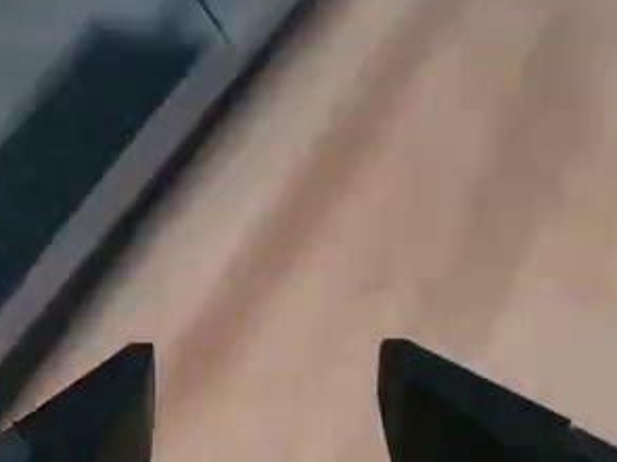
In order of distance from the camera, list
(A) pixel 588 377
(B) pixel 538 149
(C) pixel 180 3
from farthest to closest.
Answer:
(C) pixel 180 3, (B) pixel 538 149, (A) pixel 588 377

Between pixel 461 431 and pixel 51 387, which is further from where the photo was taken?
pixel 51 387

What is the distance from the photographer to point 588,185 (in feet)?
1.209

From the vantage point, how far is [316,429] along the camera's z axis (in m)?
0.300

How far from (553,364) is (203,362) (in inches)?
6.19

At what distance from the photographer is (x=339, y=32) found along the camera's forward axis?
1.558 ft

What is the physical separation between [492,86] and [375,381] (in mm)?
204

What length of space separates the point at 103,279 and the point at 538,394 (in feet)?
0.711

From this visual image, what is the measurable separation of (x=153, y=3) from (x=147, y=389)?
82.77 inches

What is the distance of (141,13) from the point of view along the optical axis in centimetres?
199.4

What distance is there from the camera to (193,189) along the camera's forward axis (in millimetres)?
396

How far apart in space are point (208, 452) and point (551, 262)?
0.608 feet

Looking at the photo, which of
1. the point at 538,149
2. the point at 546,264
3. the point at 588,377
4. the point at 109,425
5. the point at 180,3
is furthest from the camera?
the point at 180,3

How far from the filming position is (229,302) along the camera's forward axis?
34.7 centimetres

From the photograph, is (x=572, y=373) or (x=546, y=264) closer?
(x=572, y=373)

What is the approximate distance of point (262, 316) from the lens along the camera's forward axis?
33.9 centimetres

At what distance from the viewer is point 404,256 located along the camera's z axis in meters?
0.354

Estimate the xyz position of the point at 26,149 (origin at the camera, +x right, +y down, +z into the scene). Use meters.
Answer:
(-0.337, -0.098, 0.773)

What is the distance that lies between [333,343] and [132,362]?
240 mm

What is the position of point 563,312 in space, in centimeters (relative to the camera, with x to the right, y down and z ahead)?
(11.4, 3.7, 32.5)

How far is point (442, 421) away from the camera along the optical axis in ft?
0.282

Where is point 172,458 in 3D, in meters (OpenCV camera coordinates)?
(-0.062, 0.103, 0.297)

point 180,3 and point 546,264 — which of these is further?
point 180,3
